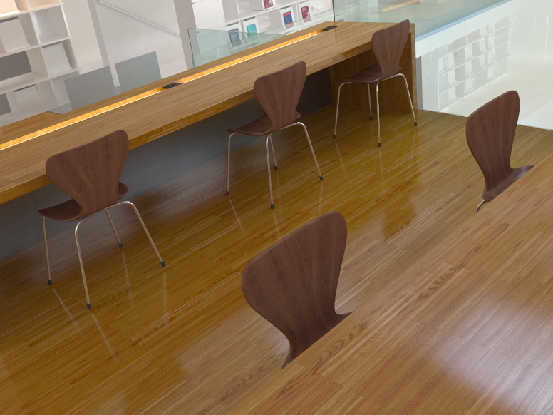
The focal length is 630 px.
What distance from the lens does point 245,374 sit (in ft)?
7.21

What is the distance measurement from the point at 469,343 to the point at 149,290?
70.4 inches

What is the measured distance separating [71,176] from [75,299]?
607 millimetres

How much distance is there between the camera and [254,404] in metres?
1.20

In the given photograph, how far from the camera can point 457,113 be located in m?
4.28

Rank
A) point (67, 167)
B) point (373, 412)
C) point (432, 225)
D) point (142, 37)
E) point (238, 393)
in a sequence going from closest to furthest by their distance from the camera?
point (373, 412) < point (238, 393) < point (67, 167) < point (432, 225) < point (142, 37)

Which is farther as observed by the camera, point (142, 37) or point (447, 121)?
point (142, 37)

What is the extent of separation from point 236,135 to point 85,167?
182 cm

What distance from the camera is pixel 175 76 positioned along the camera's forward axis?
3788 millimetres

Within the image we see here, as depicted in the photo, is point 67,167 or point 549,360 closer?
point 549,360

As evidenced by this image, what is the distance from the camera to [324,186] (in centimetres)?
355

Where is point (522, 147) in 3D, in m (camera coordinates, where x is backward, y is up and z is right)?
(-3.66, 0.34, 1.40)

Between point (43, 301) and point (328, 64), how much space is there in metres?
2.04

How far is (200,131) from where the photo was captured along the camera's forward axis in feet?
13.3

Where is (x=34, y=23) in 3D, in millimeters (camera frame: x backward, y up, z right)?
(-6233, 1807, -2385)

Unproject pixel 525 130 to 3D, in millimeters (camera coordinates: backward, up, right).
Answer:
(-3891, 463, 1510)

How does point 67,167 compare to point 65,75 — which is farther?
point 65,75

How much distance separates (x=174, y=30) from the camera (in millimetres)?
10087

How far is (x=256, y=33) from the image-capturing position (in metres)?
5.52

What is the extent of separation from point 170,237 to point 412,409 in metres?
2.25

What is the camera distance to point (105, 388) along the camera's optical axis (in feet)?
7.30

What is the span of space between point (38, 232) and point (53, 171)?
1021 millimetres

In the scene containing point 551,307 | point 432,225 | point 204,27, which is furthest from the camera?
point 204,27
